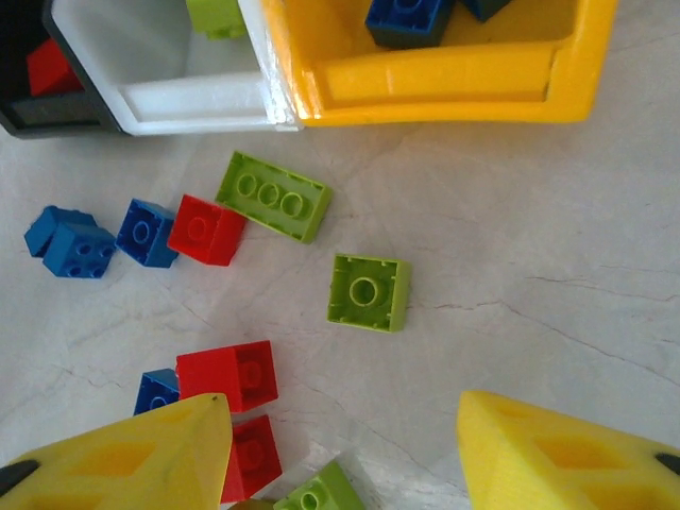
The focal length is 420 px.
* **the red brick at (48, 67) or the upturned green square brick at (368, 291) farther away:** The red brick.
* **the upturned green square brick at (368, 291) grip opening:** 1.4 inches.
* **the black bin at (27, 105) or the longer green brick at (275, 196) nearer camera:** The longer green brick.
